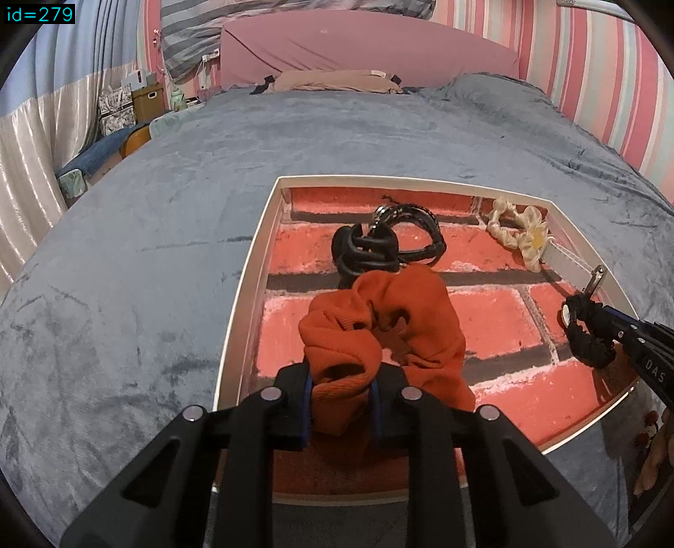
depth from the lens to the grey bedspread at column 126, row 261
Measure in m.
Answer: Around 0.191 m
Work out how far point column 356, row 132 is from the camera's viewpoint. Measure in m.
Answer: Around 0.446 m
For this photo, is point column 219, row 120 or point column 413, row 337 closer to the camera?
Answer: Point column 413, row 337
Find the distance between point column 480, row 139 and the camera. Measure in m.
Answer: Around 0.516 m
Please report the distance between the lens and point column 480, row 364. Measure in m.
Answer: Around 0.136 m
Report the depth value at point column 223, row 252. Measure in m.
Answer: Around 0.200 m
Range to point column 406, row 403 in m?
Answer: Around 0.069 m
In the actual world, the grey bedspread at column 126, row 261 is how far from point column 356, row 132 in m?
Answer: Around 0.440 m
